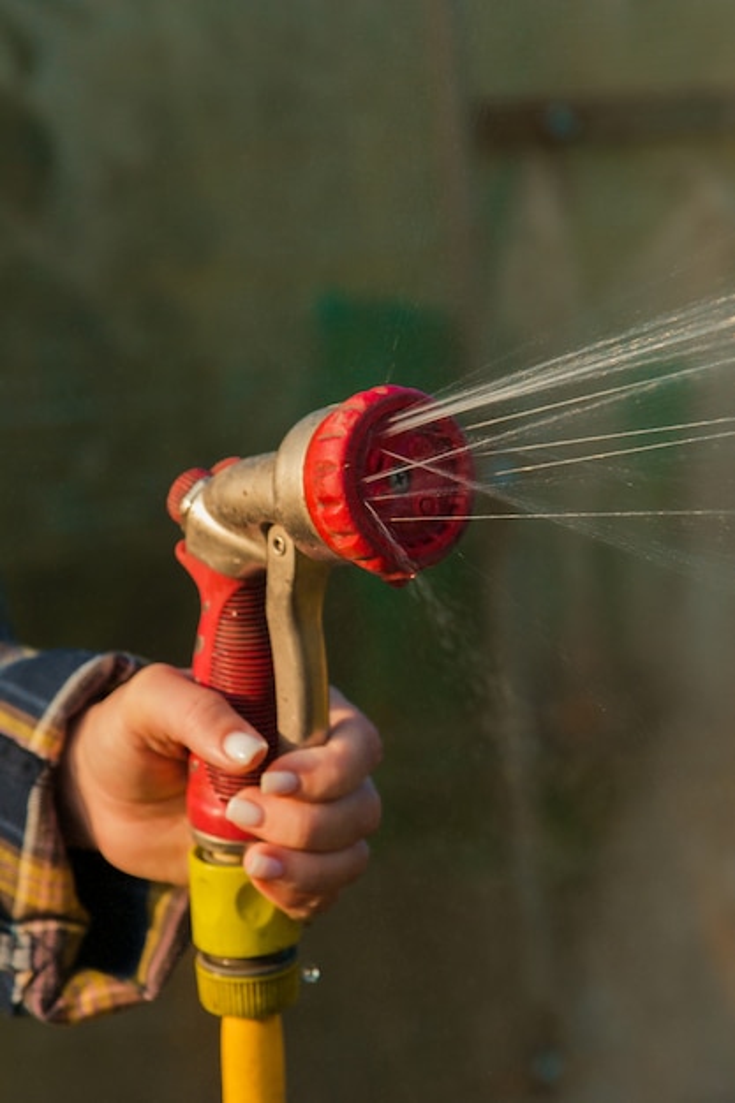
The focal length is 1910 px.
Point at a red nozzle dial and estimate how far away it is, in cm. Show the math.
Pixel: (388, 481)
Edge pixels: (376, 388), (402, 580)
Size in pixels = √((402 − 376)² + (580 − 388)²) = 194 px
True size ≈ 5.3 cm
Depth = focal length × true size / size in pixels = 1910 × 5.3 / 194 = 52.2 cm
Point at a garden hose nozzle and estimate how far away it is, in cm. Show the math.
Pixel: (275, 629)
Edge pixels: (201, 999), (365, 392)
Size in pixels = √((365 − 201)² + (999 − 392)²) = 629 px
True size ≈ 19.0 cm
Depth = focal length × true size / size in pixels = 1910 × 19.0 / 629 = 57.7 cm
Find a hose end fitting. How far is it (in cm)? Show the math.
Pixel: (240, 941)
Edge pixels: (200, 846), (267, 1017)
Size in pixels = √((267 − 200)² + (1017 − 846)²) = 184 px
True size ≈ 5.8 cm
Depth = focal length × true size / size in pixels = 1910 × 5.8 / 184 = 60.2 cm
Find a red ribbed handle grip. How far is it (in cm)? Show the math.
Pixel: (233, 679)
Edge pixels: (226, 841), (233, 580)
Size in pixels = √((233 − 226)² + (841 − 580)²) = 261 px
True size ≈ 8.3 cm
Depth = focal length × true size / size in pixels = 1910 × 8.3 / 261 = 60.7 cm
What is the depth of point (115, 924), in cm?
72.6
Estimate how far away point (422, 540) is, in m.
0.526
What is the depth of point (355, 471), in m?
0.515
